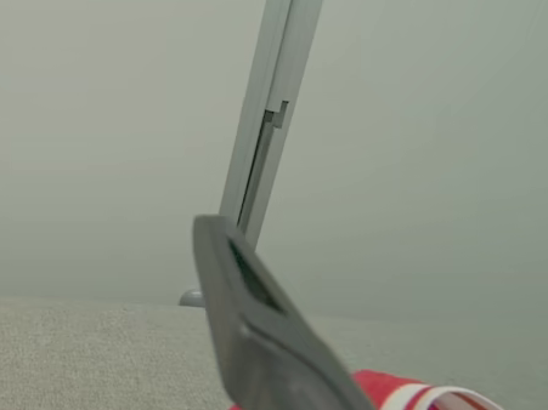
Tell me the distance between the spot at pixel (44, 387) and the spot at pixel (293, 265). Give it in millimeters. 534 millimeters
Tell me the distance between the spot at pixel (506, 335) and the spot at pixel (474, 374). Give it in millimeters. 113 millimeters
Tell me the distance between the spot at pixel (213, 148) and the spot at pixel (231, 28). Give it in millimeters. 144 millimeters
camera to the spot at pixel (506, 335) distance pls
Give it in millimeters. 607 millimeters
